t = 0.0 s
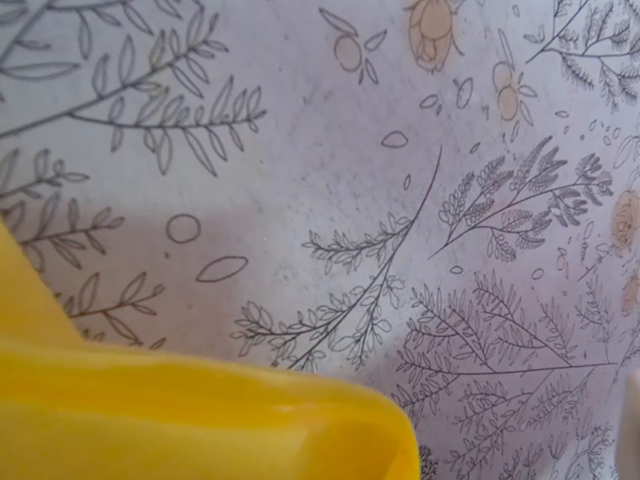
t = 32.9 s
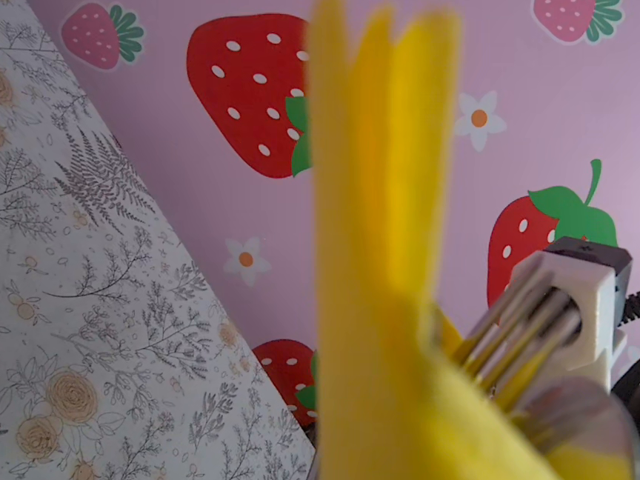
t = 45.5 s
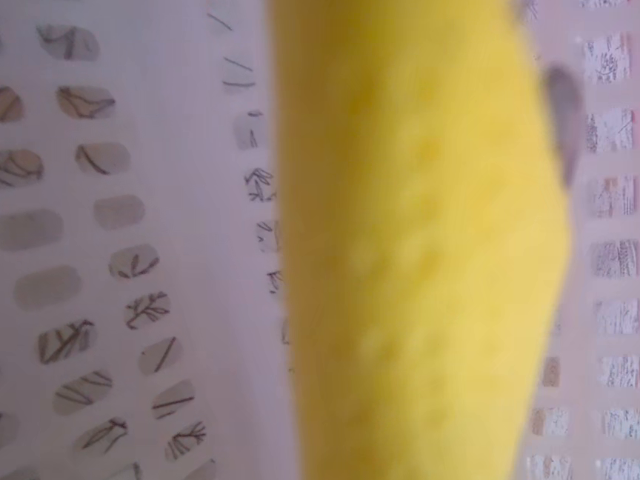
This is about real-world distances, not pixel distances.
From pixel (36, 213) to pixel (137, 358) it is 33 mm.
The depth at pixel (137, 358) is 115 mm.
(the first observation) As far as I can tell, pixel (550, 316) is 187 mm from the camera.
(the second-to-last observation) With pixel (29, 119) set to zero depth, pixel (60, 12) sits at 153 mm.
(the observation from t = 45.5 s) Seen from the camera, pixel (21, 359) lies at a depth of 101 mm.
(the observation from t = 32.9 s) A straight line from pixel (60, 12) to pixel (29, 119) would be 211 mm long.
